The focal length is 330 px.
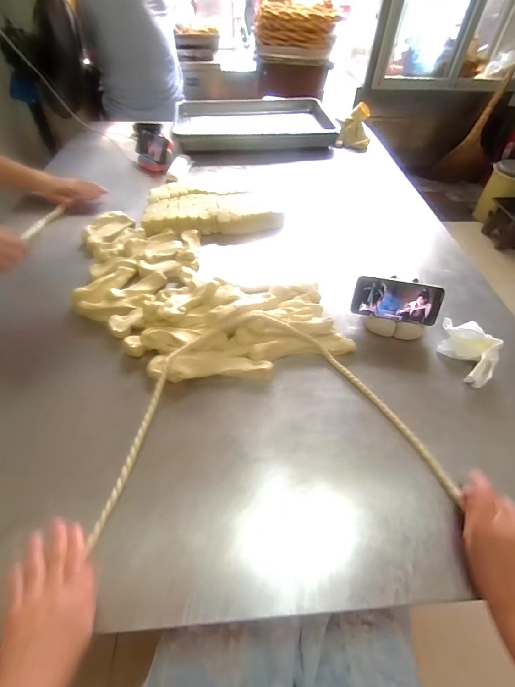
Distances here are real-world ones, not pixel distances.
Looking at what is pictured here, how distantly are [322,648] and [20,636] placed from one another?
39.7 centimetres

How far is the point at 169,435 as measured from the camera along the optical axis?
1.587ft

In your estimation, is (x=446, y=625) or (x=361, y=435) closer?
(x=361, y=435)

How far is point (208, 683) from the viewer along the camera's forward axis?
1.385ft

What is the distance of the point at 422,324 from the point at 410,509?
0.327 metres

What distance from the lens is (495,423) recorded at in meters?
0.506

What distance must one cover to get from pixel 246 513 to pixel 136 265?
0.552m

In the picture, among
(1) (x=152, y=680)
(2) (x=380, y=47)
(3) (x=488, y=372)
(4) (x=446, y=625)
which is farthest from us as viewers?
(2) (x=380, y=47)

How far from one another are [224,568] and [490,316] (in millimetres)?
653

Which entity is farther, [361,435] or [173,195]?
[173,195]

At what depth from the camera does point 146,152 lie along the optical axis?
3.432 feet

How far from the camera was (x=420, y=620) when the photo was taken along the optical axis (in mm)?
884

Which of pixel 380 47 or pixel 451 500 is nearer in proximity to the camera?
pixel 451 500

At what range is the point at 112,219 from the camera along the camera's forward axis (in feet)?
2.708

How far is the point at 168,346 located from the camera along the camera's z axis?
58.0 cm

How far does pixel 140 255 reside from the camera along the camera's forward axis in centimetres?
73.8

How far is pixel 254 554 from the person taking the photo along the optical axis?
0.399 m

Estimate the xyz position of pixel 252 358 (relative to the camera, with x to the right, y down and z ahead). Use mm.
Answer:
(-9, 26, 563)

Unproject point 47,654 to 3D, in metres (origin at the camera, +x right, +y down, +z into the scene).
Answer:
(-0.195, 0.288, 0.304)

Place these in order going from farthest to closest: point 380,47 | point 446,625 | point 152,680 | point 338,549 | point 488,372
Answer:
point 380,47 → point 446,625 → point 488,372 → point 152,680 → point 338,549

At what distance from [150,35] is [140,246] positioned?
121.5 cm

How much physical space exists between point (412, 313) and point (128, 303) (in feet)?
1.747

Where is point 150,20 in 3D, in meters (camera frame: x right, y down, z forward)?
(-0.430, -1.293, 1.312)
